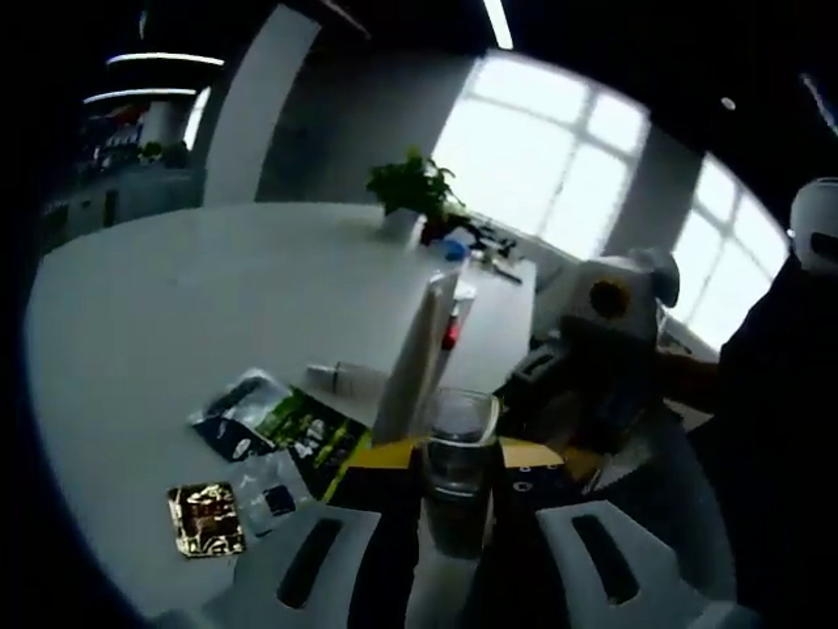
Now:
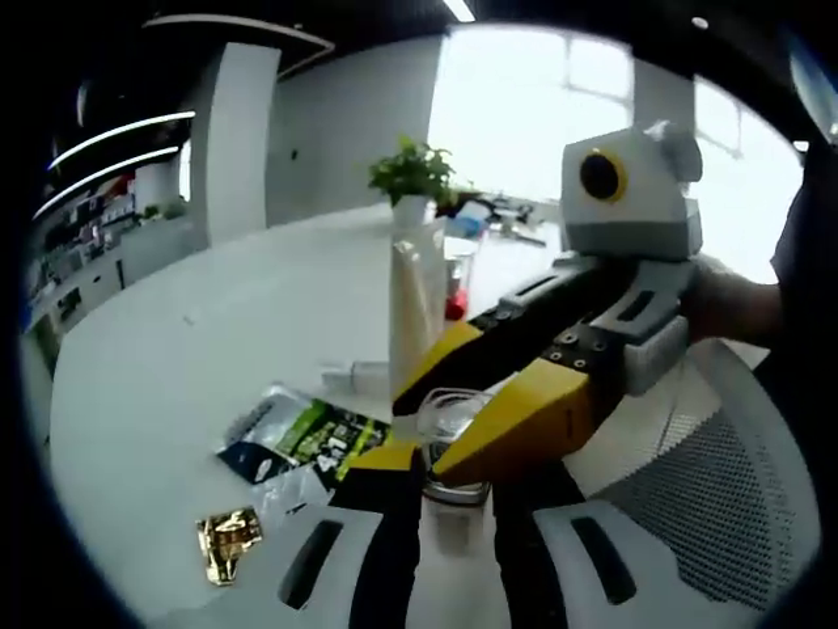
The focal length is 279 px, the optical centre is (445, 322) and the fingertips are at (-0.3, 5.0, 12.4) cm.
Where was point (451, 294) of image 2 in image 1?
[448, 327]
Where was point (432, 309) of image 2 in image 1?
[436, 342]
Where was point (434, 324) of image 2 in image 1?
[434, 354]
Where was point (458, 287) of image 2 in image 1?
[455, 323]
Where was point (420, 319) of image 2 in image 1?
[428, 351]
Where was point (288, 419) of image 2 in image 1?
[269, 404]
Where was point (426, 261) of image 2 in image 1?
[443, 302]
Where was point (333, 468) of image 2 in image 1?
[310, 456]
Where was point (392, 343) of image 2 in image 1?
[398, 365]
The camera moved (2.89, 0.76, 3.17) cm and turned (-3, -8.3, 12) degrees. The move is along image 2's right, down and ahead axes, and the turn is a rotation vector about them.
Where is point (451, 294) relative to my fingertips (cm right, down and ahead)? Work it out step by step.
Match in image 1: (448, 327)
Lens distortion: small
Without the rotation = (448, 327) rotated by (3, 8.3, -12) degrees = (488, 307)
Shift in x = 488 - 451 = 37 px
Pixels from centre = 488 - 445 = 43 px
Depth = (focal length · move right - pixels from centre · move ahead) / shift = (279 · 2.89 - 43 · 3.17) / 37 = (806.31 - 136.31) / 37 = 670 / 37 = 18.1 cm
Right of the camera = (x - centre x) · depth / focal length = (451 - 445) · 18.1 / 279 = 0.4 cm
Down from the camera = (y - centre y) · depth / focal length = (294 - 322) · 18.1 / 279 = -1.8 cm
From the fingertips = (right, down, depth) - fingertips = (0.4, -1.8, 18.1) - (-0.3, 5.0, 12.4) = (0.7, -6.8, 5.7) cm
Between the fingers? no
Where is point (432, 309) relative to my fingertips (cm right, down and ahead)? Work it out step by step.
Match in image 1: (436, 342)
Lens distortion: small
Without the rotation = (436, 342) rotated by (3, 8.3, -12) degrees = (479, 325)
Shift in x = 479 - 432 = 47 px
Pixels from centre = 479 - 445 = 34 px
Depth = (focal length · move right - pixels from centre · move ahead) / shift = (279 · 2.89 - 34 · 3.17) / 47 = (806.31 - 107.78) / 47 = 698.53 / 47 = 14.9 cm
Right of the camera = (x - centre x) · depth / focal length = (432 - 445) · 14.9 / 279 = -0.7 cm
Down from the camera = (y - centre y) · depth / focal length = (309 - 322) · 14.9 / 279 = -0.7 cm
From the fingertips = (right, down, depth) - fingertips = (-0.7, -0.7, 14.9) - (-0.3, 5.0, 12.4) = (-0.4, -5.7, 2.5) cm
Between the fingers? no
